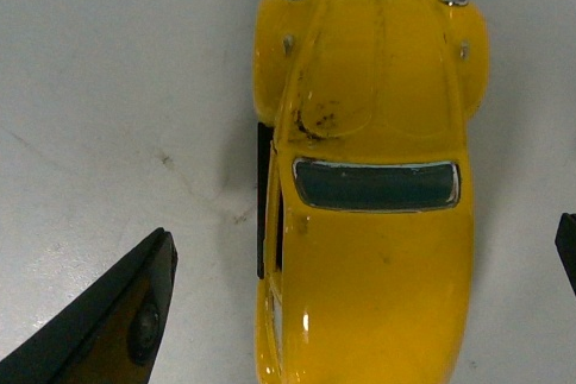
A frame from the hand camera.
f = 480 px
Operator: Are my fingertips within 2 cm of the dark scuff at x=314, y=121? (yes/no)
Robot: No.
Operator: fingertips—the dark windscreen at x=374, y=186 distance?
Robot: 2.3 cm, roughly.
